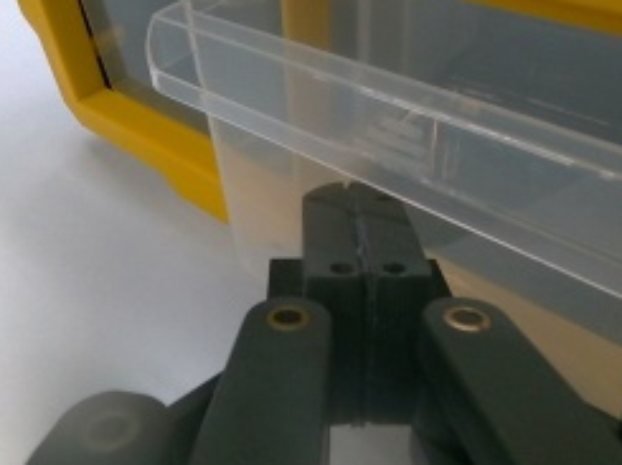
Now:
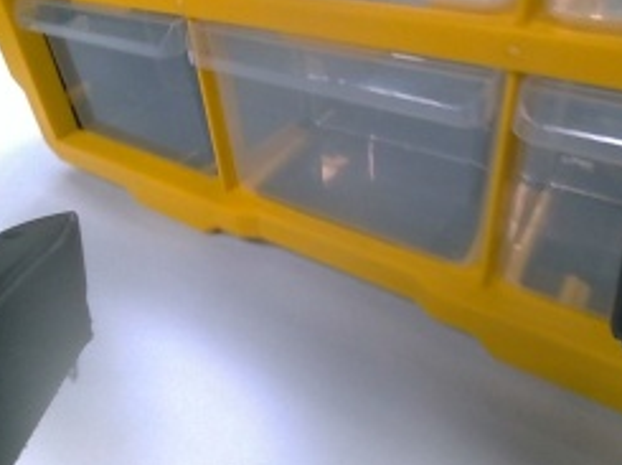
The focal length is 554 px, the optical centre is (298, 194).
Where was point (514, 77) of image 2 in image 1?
out of view
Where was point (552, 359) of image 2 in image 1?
out of view
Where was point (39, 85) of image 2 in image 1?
[56, 28]
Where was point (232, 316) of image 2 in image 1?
hidden
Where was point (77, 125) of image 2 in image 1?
[104, 83]
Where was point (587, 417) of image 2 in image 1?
out of view
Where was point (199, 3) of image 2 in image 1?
out of view
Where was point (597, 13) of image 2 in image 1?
out of view
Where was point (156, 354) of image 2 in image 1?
hidden
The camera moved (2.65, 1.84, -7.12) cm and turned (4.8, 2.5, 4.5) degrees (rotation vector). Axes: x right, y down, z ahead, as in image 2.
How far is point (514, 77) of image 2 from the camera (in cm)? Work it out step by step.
In image 1: out of view, so can't triangulate
Estimated depth ≈ 15.0 cm
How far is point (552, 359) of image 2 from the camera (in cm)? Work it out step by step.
In image 1: out of view, so can't triangulate
Estimated depth ≈ 18.6 cm
